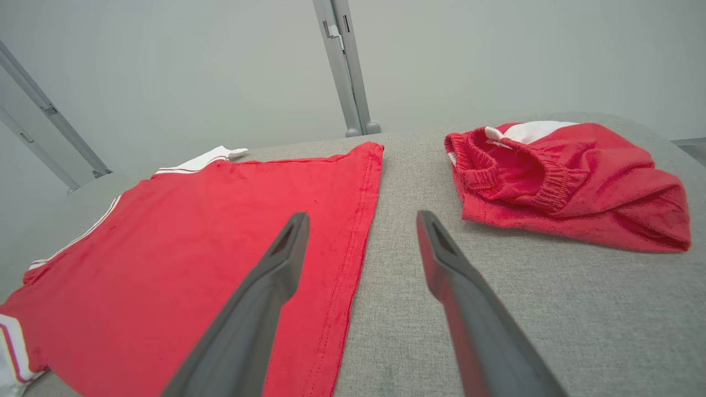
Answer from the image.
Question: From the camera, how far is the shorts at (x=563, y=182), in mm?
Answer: 190 millimeters.

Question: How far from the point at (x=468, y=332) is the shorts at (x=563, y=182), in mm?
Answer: 182 millimeters.

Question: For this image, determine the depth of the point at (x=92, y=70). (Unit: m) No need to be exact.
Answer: 0.74 meters.

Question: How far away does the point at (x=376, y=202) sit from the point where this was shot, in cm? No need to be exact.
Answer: 28 centimeters.

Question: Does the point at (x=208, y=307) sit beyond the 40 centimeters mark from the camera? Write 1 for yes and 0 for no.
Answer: 0

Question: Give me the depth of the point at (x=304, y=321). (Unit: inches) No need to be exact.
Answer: 8 inches.

